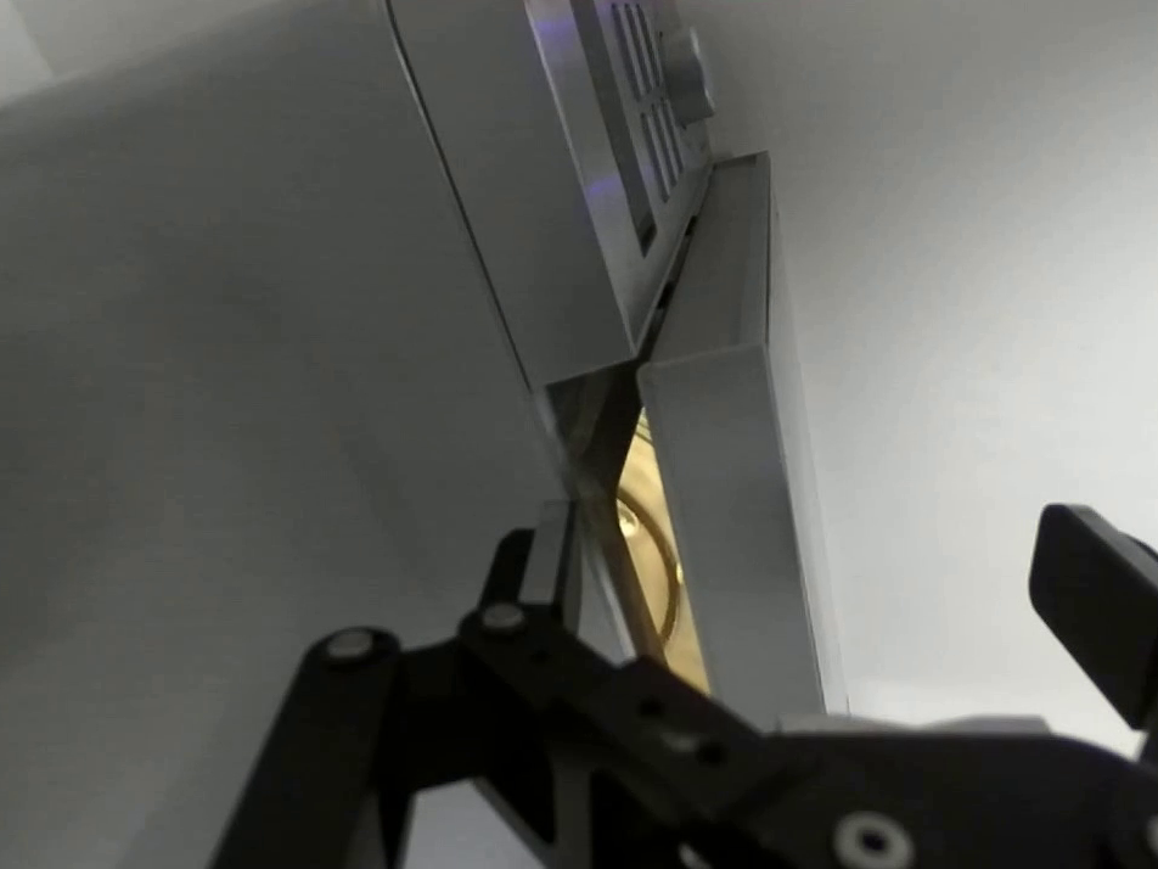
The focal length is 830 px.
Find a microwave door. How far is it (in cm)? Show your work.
Location: (730, 516)
Opposite edges: (655, 451), (782, 438)
Size in the image = sqrt((782 - 655)^2 + (451 - 438)^2) = 128 px
True size: about 2.6 cm
Depth = focal length * true size / size in the image = 830 * 2.6 / 128 = 16.9 cm
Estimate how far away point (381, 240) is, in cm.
15.7
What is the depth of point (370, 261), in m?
0.160
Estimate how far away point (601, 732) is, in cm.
8.8
